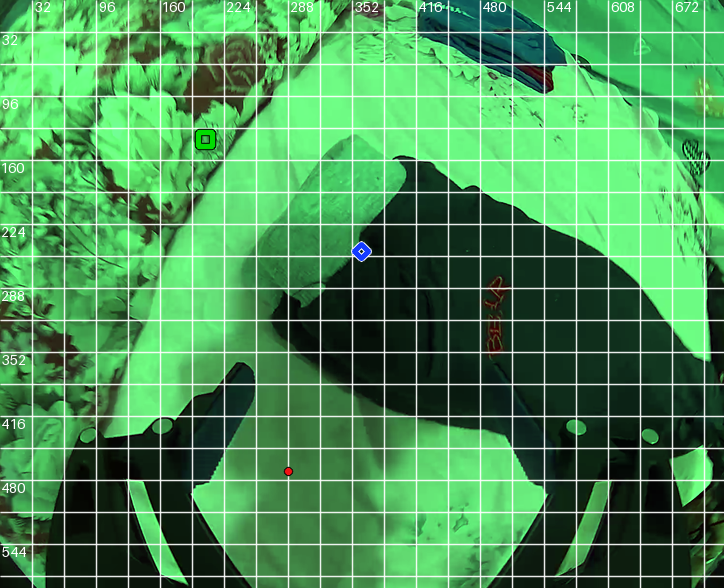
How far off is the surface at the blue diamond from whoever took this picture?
139 mm

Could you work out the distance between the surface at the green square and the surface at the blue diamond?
129 mm

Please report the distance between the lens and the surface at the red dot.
137 mm

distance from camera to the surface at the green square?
155 mm

